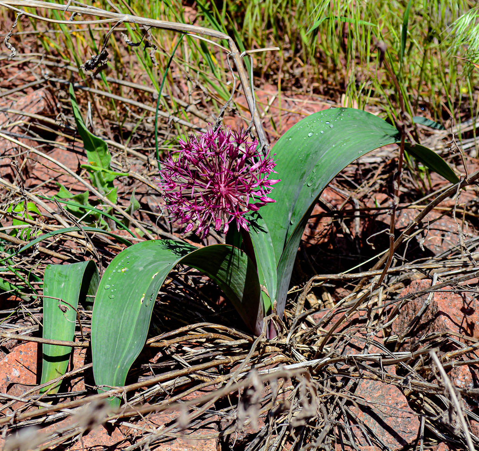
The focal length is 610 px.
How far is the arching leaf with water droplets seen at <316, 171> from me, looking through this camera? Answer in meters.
approx. 0.364 m
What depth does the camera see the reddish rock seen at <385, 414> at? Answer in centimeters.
approx. 34.3 cm
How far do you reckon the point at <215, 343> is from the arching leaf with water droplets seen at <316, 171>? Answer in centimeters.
approx. 12.8 cm
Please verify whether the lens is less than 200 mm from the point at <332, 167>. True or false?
false
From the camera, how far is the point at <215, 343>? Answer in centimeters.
approx. 39.2 cm
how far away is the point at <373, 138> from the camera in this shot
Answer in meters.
approx. 0.357 m
